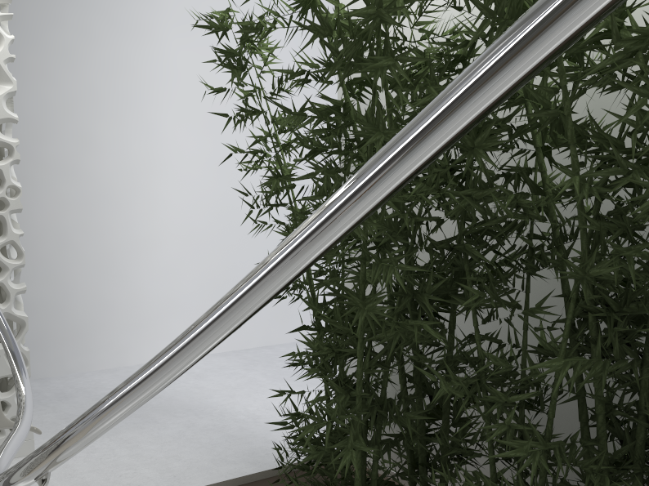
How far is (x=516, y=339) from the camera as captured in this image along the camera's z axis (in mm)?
2707

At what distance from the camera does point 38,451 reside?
1.54 metres

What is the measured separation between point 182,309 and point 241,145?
1.92 m

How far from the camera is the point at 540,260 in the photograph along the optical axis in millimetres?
2562

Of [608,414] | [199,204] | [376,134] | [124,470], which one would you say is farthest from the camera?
[199,204]

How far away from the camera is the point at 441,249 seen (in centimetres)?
274

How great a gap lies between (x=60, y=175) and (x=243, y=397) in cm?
285

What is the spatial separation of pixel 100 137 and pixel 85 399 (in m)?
2.61

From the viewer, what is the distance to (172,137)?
7599 mm

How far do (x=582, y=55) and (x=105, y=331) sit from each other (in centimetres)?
593

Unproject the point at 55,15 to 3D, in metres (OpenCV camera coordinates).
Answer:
(-2.57, -2.18, 6.88)

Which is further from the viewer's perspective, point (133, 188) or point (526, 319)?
point (133, 188)

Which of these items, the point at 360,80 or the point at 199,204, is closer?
the point at 360,80

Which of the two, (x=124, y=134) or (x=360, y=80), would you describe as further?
(x=124, y=134)

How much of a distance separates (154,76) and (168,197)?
4.11 feet

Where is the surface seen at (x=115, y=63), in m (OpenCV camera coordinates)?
(-2.09, -1.80, 7.23)

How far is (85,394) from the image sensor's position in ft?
20.4

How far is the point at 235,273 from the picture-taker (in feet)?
26.5

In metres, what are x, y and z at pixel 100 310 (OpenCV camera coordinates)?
(-2.24, 0.68, 7.20)

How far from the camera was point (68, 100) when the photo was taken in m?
6.97

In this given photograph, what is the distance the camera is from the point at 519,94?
9.26 feet

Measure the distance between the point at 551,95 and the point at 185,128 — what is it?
5.69 metres

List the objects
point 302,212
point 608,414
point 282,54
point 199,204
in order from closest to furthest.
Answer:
point 608,414 → point 302,212 → point 199,204 → point 282,54
